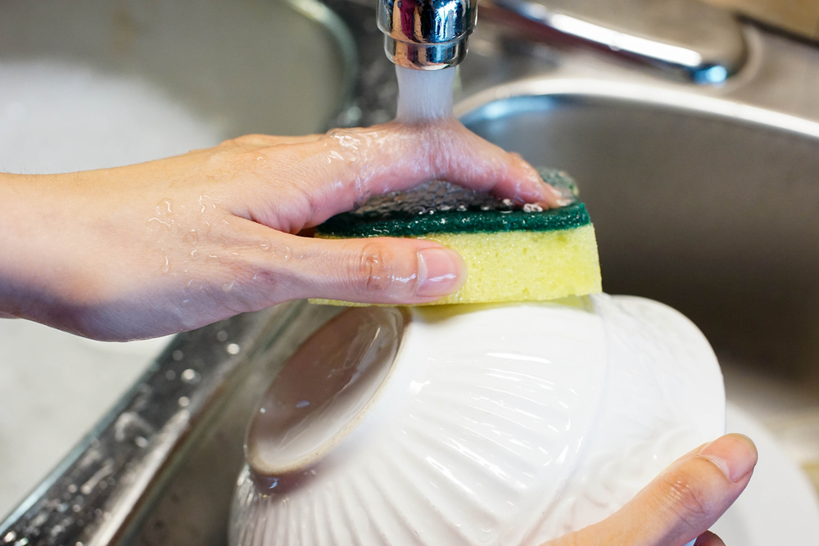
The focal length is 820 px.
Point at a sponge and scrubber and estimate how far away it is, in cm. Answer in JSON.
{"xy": [487, 241], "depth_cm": 31.4}
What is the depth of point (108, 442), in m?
0.379
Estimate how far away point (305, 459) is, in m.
0.294
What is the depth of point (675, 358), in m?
0.331
